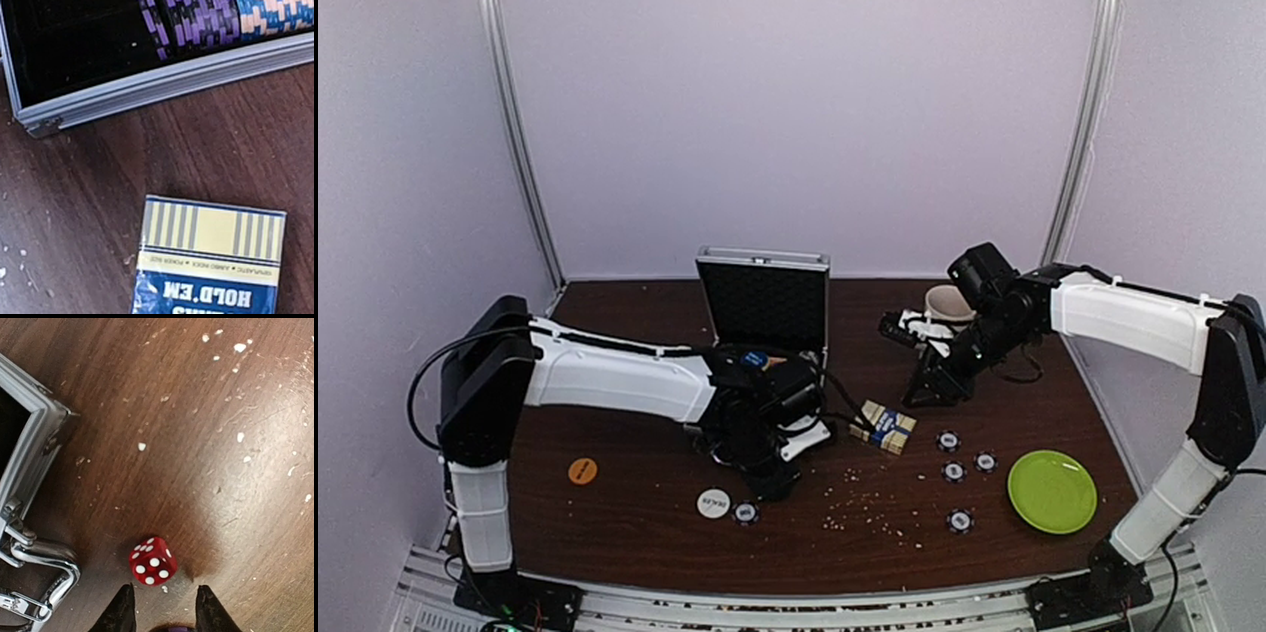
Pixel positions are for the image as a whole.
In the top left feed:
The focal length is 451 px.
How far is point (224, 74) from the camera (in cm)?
22.0
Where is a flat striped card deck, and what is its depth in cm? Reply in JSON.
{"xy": [204, 298], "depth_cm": 19.4}
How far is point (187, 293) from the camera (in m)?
0.196
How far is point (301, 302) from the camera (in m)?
0.207
